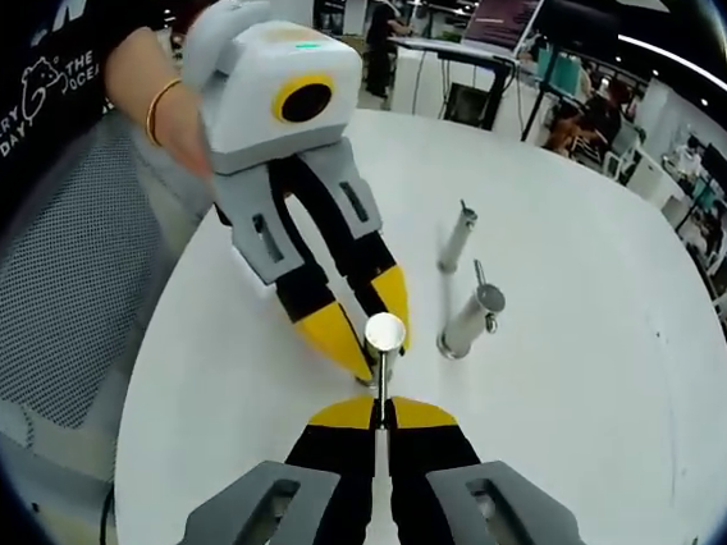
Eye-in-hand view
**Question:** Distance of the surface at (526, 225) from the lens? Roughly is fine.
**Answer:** The distance from the camera to the surface at (526, 225) is 11 in.

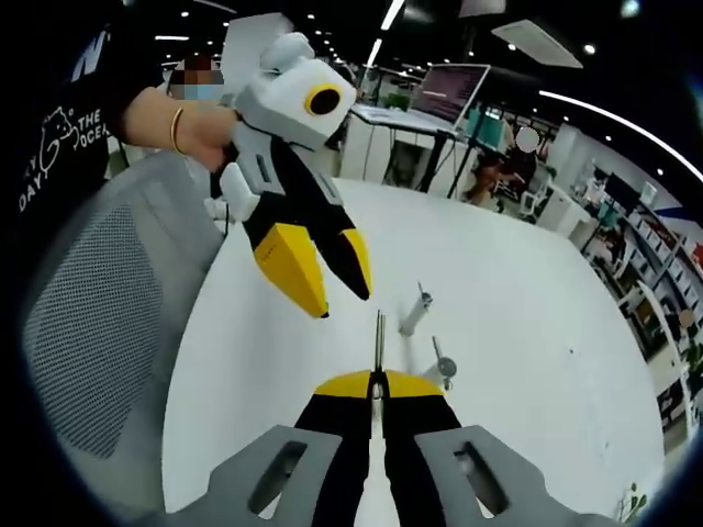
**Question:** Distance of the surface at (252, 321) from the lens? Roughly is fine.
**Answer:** The distance from the camera to the surface at (252, 321) is 9 in.

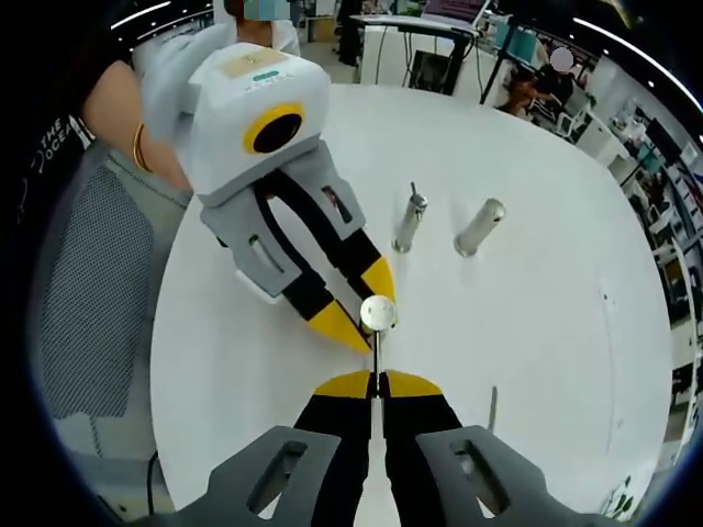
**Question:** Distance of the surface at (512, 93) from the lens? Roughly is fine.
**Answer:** The distance from the camera to the surface at (512, 93) is 53 in.

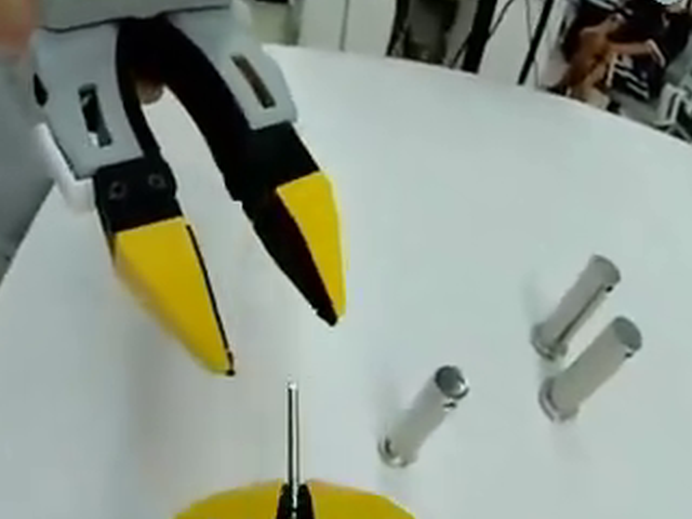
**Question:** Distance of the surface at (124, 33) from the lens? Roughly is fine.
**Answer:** The distance from the camera to the surface at (124, 33) is 5 in.

